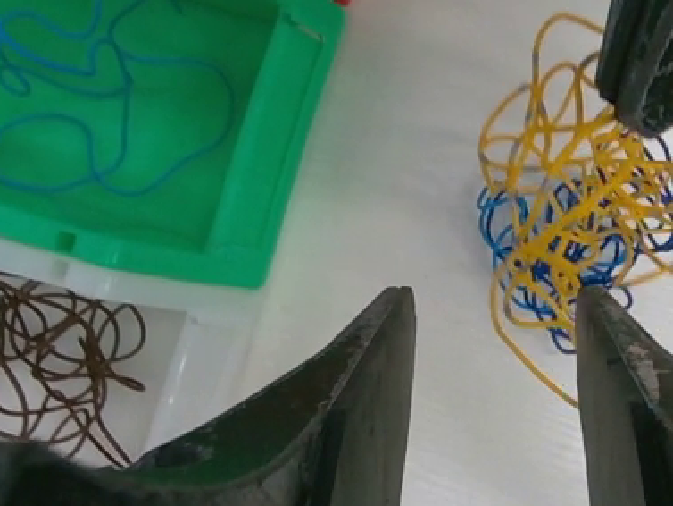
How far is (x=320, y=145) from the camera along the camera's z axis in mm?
349

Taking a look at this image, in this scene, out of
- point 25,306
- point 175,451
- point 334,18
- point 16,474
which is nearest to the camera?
point 16,474

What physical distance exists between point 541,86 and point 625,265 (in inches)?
3.45

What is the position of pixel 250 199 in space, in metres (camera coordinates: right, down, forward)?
(-0.032, -0.021, 0.314)

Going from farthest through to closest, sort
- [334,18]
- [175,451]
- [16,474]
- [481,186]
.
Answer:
[481,186] → [334,18] → [175,451] → [16,474]

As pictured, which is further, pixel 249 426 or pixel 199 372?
pixel 199 372

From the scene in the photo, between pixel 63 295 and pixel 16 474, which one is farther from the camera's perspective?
pixel 63 295

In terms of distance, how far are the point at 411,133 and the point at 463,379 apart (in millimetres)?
111

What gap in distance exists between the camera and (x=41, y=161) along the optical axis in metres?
0.365

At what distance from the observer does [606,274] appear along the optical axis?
32.5 centimetres

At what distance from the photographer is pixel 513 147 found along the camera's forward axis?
1.096 ft

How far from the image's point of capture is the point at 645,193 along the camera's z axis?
315mm

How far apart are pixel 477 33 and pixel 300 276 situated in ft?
0.438

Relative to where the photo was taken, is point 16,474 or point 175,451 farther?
point 175,451

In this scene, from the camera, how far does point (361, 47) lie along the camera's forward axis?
13.59 inches

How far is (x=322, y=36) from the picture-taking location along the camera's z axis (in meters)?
0.313

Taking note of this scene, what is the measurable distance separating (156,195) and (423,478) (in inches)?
6.68

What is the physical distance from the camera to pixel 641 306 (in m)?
0.327

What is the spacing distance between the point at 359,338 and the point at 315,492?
0.044 metres

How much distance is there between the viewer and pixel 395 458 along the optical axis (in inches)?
4.86

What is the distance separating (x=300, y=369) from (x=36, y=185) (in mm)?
287

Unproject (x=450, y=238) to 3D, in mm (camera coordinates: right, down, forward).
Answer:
(51, -6, 340)

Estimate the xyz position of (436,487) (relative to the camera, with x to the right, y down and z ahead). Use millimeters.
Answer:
(45, 103, 344)
